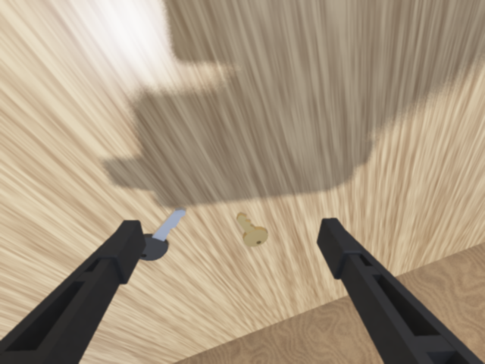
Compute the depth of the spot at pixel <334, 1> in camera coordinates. 8.9 cm
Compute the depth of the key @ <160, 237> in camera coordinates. 14.3 cm
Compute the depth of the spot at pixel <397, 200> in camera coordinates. 18.0 cm
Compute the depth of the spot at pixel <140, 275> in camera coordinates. 16.7 cm
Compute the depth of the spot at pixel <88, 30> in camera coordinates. 7.8 cm
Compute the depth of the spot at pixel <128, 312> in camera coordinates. 19.4 cm
